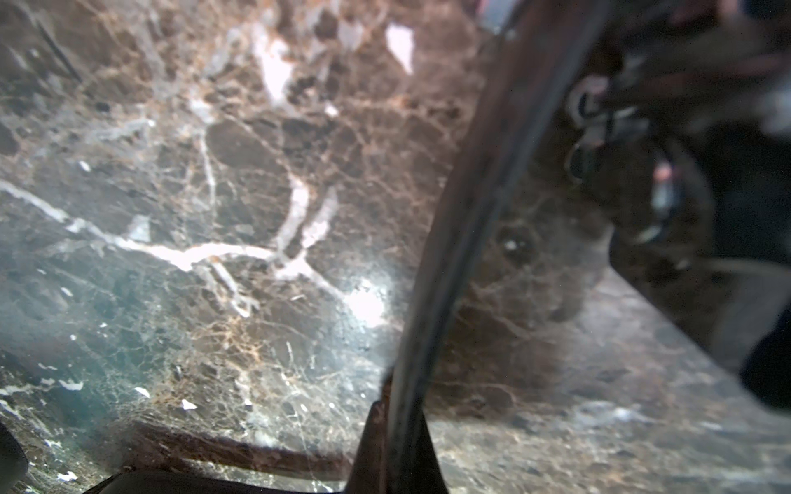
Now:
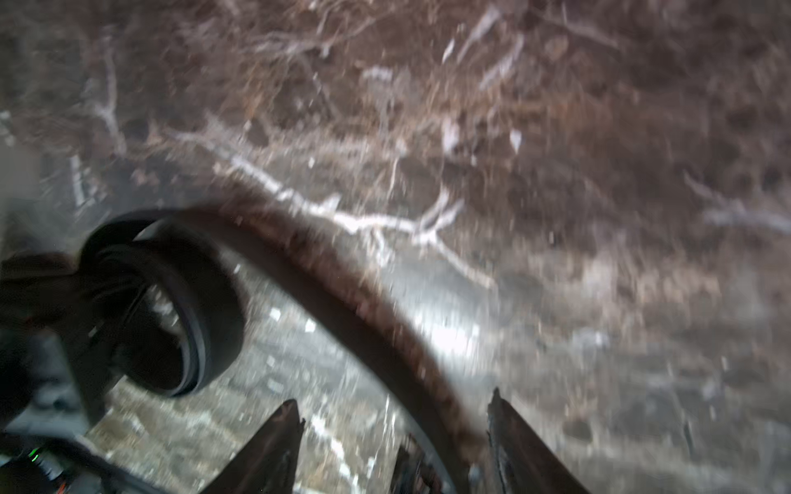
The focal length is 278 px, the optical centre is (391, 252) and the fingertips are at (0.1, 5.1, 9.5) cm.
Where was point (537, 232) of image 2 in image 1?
[481, 235]
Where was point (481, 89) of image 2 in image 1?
out of view
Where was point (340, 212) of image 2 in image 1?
[157, 244]
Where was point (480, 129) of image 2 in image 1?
[326, 37]
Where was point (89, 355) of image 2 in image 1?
out of view
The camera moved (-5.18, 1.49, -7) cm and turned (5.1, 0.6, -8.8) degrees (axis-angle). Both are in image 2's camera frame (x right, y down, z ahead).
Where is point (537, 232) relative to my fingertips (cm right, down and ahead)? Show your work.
Same point in image 1: (481, 235)
Lens distortion: small
Without the rotation = (481, 235) rotated by (-5.1, -0.6, 8.8) degrees = (478, 273)
Disparity in x = 478 - 537 = -59 px
Pixels from centre = 478 - 391 = 87 px
Depth = (focal length * move right - pixels from centre * move ahead) / disparity = (278 * (-5.18) - 87 * (-7)) / (-59) = (-1440.04 - (-609)) / (-59) = -831.04 / (-59) = 14.1 cm
Right of the camera = (x - centre x) * depth / focal length = (537 - 391) * 14.1 / 278 = 7.4 cm
Down from the camera = (y - centre y) * depth / focal length = (232 - 252) * 14.1 / 278 = -1.0 cm
Offset = (right, down, depth) - fingertips = (7.4, -1.0, 14.1) - (0.1, 5.1, 9.5) = (7.3, -6.1, 4.6) cm
If I closed now, would that point be between the fingertips? no
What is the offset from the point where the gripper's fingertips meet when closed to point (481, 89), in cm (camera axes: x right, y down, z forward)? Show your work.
Same point in image 1: out of view, so can't triangulate
Estimated depth: about 13.1 cm
Right of the camera: about 4.3 cm
Down from the camera: about -7.2 cm
Offset = (right, down, depth) - fingertips = (4.3, -7.2, 13.1) - (0.1, 5.1, 9.5) = (4.2, -12.3, 3.6) cm
If I closed now, would that point be between the fingertips? no
